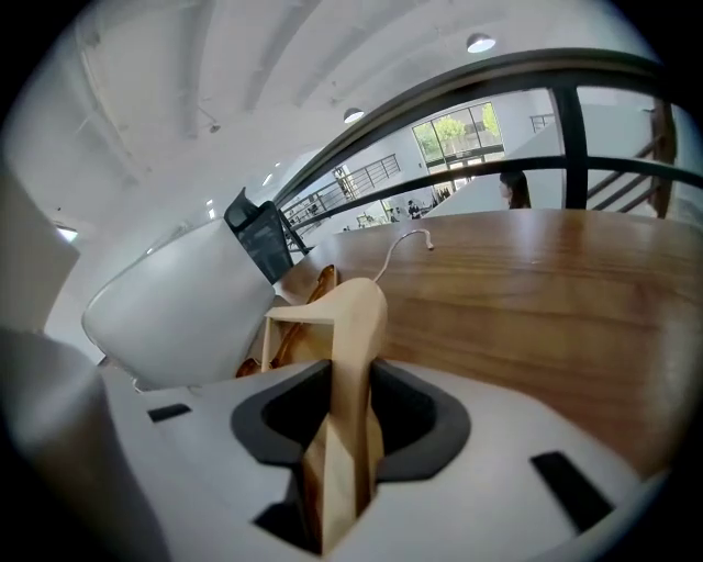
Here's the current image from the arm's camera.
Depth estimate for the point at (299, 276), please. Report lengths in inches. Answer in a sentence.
The estimated depth of the point at (299, 276) from the camera is 18.2 inches.

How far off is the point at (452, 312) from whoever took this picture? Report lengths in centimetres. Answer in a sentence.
Looking through the camera, the point at (452, 312) is about 15.5 centimetres away.

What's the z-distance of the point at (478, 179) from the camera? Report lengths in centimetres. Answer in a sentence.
From the viewpoint of this photo, the point at (478, 179) is 142.5 centimetres away.

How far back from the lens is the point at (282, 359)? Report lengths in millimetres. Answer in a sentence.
Seen from the camera, the point at (282, 359) lies at a depth of 228 millimetres.

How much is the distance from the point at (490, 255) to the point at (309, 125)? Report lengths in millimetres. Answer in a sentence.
The actual distance between the point at (490, 255) and the point at (309, 125) is close to 5667 millimetres.

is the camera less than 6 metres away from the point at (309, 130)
Yes

